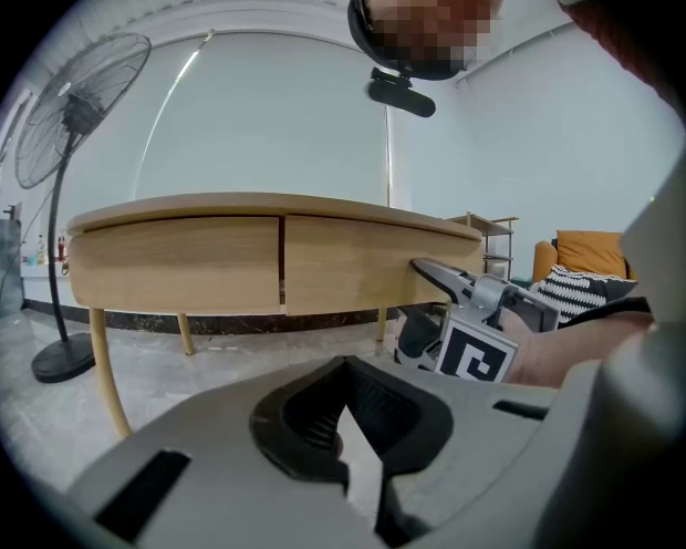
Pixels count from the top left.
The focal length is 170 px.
Query: Of the spot at pixel (236, 140) and the spot at pixel (200, 342), which lies nearer to the camera?
Result: Looks like the spot at pixel (200, 342).
Query: What distance separates the spot at pixel (288, 271) from the camera, in inches?
Result: It's 7.3 inches away.
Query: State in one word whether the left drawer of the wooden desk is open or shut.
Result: Shut
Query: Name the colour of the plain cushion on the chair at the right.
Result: Mustard orange
Query: From where this photo was taken, how far away is the small rack at (490, 229), in inches?
Result: I'd say 40.3 inches.
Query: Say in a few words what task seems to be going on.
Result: Using hand-held grippers at a desk's drawers
